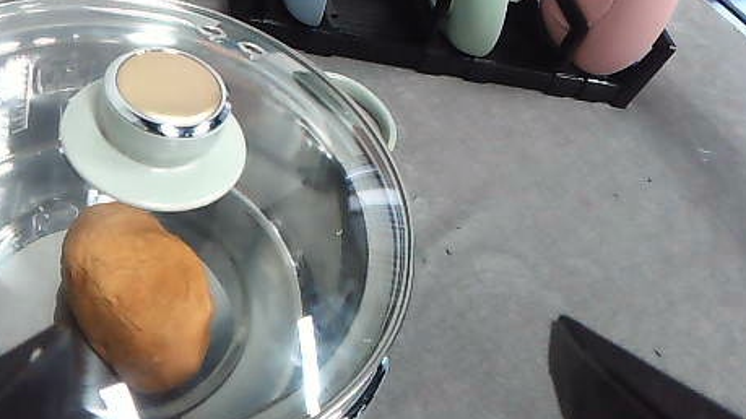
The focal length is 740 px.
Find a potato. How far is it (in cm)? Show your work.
Pixel: (140, 298)
Opposite edges: (73, 226), (202, 361)
Apparent size = sqrt((202 - 73)^2 + (361 - 226)^2) = 187 px
Actual size ≈ 8.5 cm
Depth = focal length * actual size / apparent size = 740 * 8.5 / 187 = 33.6 cm
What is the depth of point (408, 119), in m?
0.623
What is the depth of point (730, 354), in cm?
56.2
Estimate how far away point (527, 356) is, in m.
0.496
